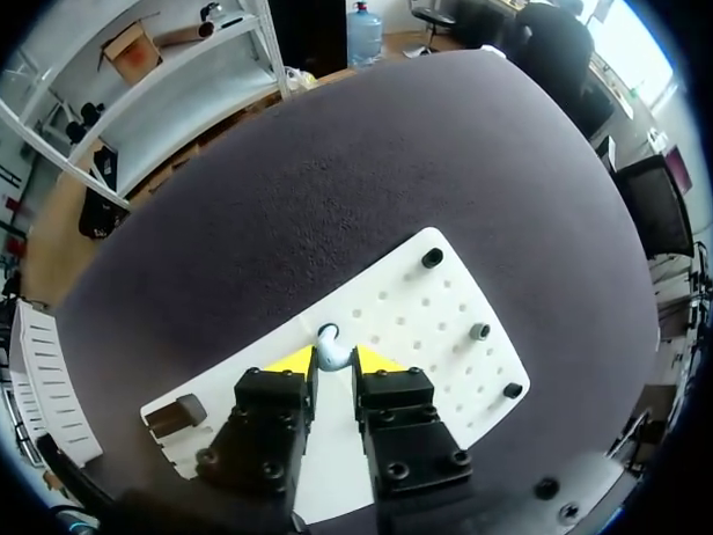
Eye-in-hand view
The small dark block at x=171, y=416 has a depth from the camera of 11 centimeters.
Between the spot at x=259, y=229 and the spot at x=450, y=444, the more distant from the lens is the spot at x=259, y=229.
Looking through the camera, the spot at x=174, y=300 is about 16 centimeters away.
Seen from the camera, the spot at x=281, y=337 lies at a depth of 15 centimeters.
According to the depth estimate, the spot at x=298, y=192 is 18 centimeters from the camera.
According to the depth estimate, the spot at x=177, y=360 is 15 centimeters from the camera.
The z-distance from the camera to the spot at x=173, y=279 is 16 centimeters.
